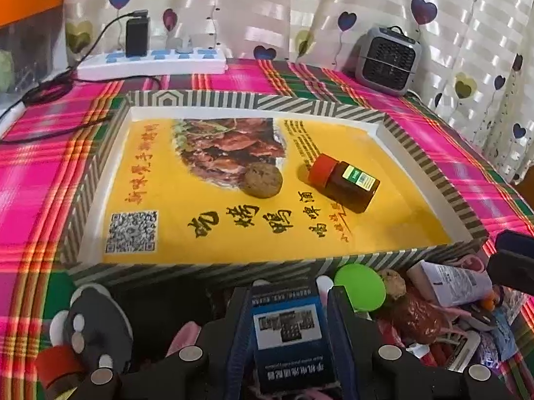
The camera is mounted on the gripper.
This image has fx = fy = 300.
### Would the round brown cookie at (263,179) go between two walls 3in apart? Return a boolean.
True

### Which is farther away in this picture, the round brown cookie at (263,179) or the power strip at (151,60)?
My answer is the power strip.

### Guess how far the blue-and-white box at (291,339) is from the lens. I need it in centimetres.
I'd say 12.7cm.

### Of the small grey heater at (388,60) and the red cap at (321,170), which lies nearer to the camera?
Going with the red cap.

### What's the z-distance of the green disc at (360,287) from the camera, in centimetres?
About 17.1cm from the camera.

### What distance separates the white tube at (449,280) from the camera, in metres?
Estimated at 0.185m.

